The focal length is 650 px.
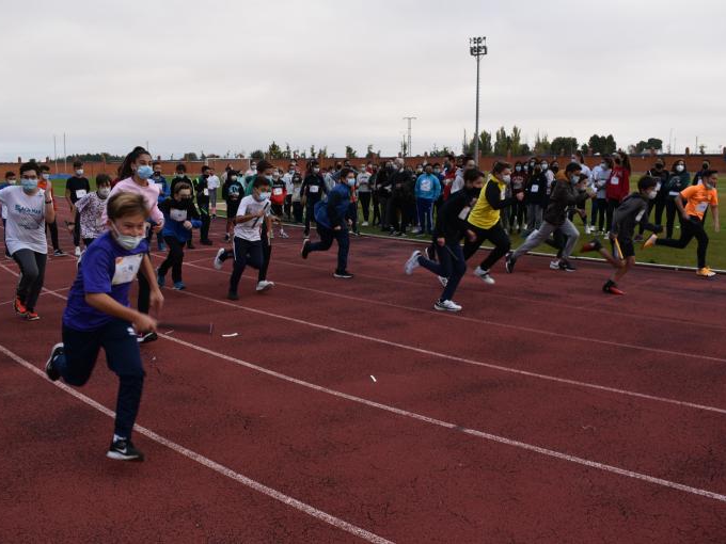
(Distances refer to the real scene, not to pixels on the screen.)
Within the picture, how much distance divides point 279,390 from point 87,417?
66.1 inches

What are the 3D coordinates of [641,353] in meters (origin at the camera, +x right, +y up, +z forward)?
(3.12, -0.92, 7.43)

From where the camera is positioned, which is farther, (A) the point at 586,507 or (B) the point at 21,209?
(B) the point at 21,209

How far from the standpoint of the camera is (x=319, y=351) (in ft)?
24.2

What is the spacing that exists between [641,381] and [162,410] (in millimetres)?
4546

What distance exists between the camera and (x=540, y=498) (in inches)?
166

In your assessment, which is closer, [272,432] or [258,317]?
[272,432]

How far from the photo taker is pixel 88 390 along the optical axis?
5.96m

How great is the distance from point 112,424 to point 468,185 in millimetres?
5922

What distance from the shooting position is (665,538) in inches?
150

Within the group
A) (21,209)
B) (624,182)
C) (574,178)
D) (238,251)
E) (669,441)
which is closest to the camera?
(669,441)

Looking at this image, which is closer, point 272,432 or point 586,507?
point 586,507

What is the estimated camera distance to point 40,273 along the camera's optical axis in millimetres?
8409

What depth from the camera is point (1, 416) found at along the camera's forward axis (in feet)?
17.7

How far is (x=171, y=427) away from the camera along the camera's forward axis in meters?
5.25

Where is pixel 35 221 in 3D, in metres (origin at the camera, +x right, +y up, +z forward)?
(-4.16, 0.64, 8.19)

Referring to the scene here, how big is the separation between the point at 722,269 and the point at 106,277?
11.8m

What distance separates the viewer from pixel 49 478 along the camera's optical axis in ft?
14.4

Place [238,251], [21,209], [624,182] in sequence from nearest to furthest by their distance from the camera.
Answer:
[21,209] < [238,251] < [624,182]

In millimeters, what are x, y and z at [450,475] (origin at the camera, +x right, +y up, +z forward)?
(598, -1400, 4518)

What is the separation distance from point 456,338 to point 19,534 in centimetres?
535

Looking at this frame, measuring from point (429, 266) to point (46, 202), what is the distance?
5.45 meters

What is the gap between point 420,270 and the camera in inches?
509
